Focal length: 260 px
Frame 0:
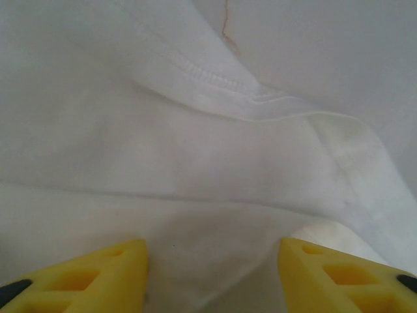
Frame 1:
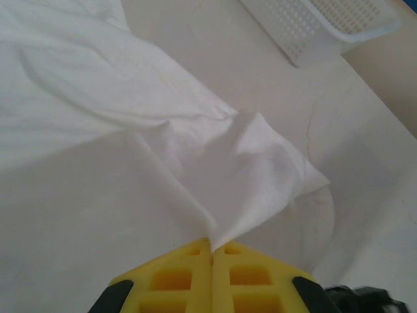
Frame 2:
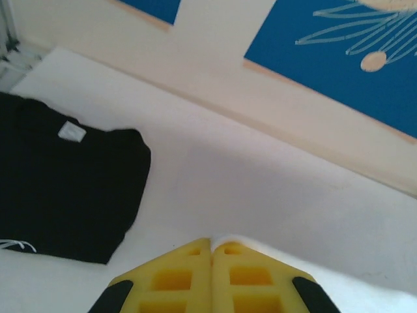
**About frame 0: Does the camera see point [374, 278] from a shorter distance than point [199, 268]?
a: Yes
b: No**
a

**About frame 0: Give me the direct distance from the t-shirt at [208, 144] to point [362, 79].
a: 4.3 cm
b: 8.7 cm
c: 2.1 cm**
b

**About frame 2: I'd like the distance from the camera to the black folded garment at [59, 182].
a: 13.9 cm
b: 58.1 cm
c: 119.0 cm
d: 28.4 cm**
d

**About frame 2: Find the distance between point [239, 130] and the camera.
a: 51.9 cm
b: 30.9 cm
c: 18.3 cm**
a

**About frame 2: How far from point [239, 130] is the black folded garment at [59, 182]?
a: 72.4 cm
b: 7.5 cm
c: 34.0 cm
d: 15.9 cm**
c

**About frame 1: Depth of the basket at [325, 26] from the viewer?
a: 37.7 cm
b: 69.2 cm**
a

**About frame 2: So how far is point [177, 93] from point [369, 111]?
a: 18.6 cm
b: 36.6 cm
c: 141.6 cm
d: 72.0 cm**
b

